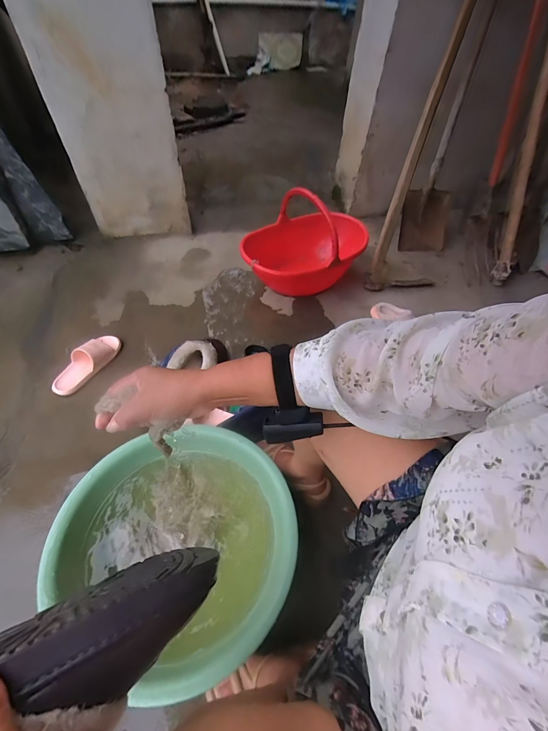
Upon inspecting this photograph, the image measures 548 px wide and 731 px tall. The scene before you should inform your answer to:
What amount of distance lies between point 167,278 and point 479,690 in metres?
1.39

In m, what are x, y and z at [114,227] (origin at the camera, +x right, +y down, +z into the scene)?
(-0.687, -0.593, 1.431)

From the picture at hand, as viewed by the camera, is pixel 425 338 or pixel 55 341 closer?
pixel 425 338

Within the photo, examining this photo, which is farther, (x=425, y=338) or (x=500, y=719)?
(x=425, y=338)

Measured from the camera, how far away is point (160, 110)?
1.09 m

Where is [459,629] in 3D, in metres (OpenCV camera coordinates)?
(0.107, 0.151, 0.179)

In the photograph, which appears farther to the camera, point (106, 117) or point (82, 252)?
point (82, 252)

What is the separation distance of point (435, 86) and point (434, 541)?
5.460 feet

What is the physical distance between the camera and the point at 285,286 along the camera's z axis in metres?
1.24

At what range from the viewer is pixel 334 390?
0.33 metres

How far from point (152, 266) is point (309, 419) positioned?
1.23 meters

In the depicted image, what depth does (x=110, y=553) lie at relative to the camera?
0.66 m

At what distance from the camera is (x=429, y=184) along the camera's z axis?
4.872 feet

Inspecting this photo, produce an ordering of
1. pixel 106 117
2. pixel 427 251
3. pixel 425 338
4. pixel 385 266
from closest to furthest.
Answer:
1. pixel 425 338
2. pixel 106 117
3. pixel 385 266
4. pixel 427 251

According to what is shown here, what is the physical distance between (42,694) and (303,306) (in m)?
1.18

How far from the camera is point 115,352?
1.08 meters

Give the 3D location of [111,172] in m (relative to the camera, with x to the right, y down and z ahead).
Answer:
(-0.603, -0.716, 1.241)

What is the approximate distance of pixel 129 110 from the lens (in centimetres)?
107.8

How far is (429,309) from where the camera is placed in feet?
4.63

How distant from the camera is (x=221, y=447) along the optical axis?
30.18 inches

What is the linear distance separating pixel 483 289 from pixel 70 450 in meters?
1.69

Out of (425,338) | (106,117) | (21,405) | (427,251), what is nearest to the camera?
(425,338)

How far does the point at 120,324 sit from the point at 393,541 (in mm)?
1102
